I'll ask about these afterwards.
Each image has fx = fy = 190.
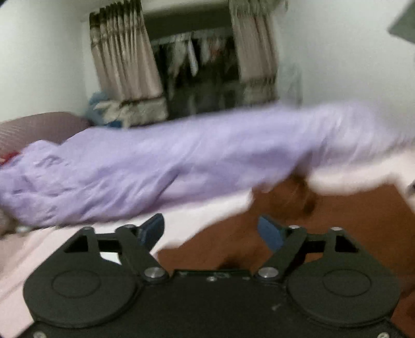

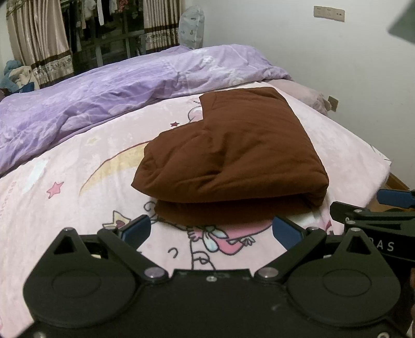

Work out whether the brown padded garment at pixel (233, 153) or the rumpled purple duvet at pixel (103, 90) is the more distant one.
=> The rumpled purple duvet.
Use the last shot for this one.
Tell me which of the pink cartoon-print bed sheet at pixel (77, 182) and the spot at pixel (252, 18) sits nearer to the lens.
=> The pink cartoon-print bed sheet at pixel (77, 182).
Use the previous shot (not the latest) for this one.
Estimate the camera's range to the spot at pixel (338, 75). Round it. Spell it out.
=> One hundred forty-one centimetres.
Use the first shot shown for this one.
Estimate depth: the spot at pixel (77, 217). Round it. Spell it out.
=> Forty-one centimetres.
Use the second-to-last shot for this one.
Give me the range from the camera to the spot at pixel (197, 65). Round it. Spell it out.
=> Two hundred seventy-seven centimetres.
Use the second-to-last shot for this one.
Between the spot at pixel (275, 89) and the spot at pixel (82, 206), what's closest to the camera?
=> The spot at pixel (82, 206).
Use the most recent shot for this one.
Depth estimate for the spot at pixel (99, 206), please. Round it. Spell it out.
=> Thirty-two centimetres.
